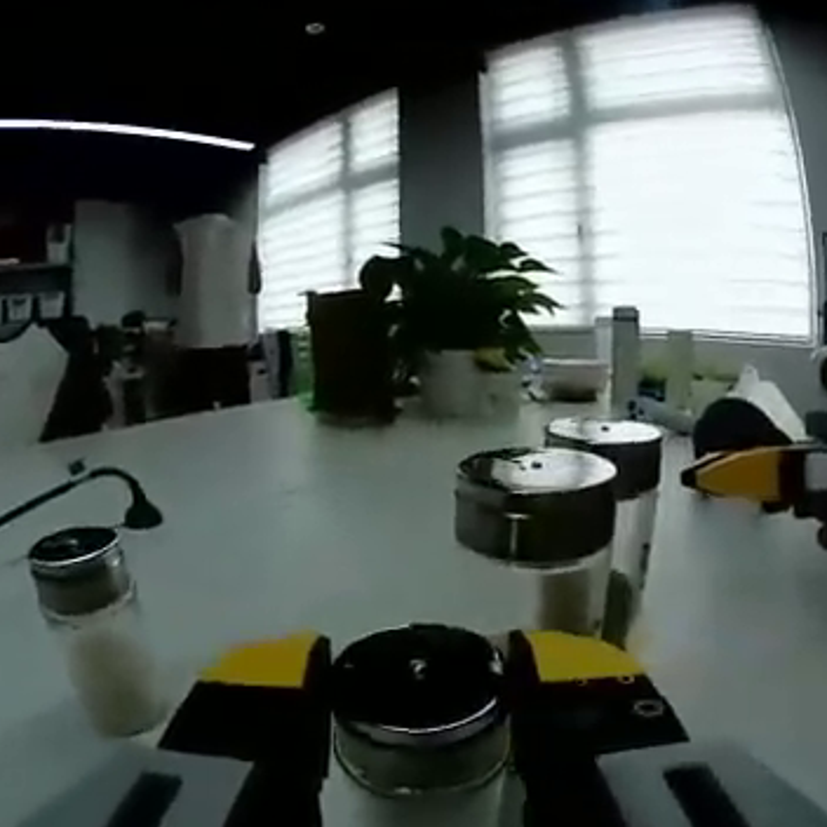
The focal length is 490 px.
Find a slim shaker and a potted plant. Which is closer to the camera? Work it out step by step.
Slim shaker: pixel (536, 511), depth ≈ 13.9 cm
Potted plant: pixel (459, 299), depth ≈ 90.5 cm
Depths: 13.9 < 90.5
Closer to the camera: slim shaker
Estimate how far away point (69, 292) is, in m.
3.80
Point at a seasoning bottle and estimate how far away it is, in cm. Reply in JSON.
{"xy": [88, 593], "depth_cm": 15.2}
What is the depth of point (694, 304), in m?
2.07
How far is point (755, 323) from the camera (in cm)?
188.3
